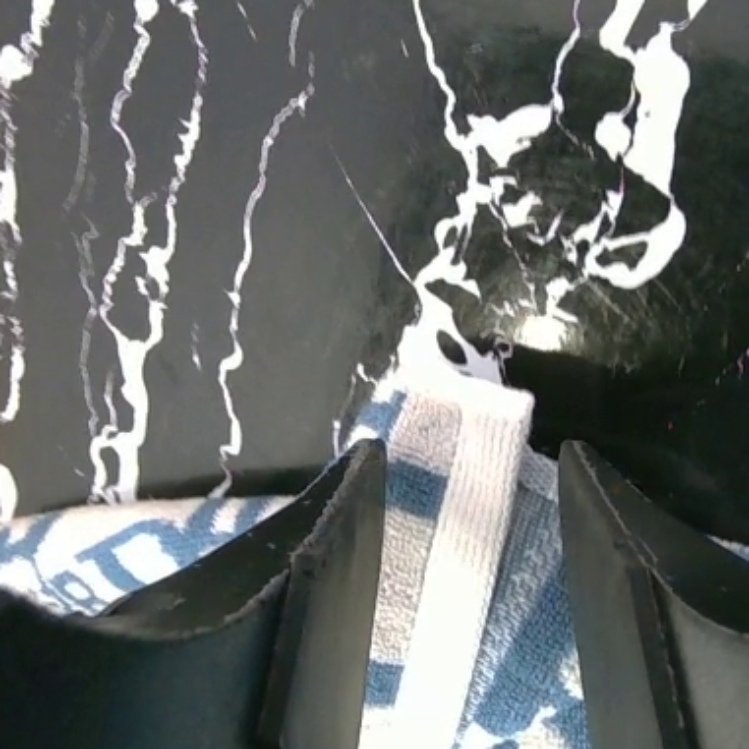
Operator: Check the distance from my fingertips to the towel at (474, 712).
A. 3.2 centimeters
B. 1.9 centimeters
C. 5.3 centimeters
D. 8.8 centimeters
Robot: C
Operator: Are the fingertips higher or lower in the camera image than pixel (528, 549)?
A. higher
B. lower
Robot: A
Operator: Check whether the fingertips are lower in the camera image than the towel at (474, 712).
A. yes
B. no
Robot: B
